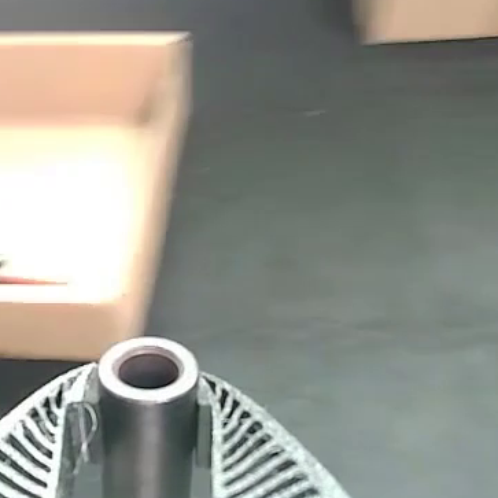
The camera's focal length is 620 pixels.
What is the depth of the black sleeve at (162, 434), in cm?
11.6
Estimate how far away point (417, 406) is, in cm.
21.9
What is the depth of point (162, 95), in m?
0.303
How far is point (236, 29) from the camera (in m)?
0.378
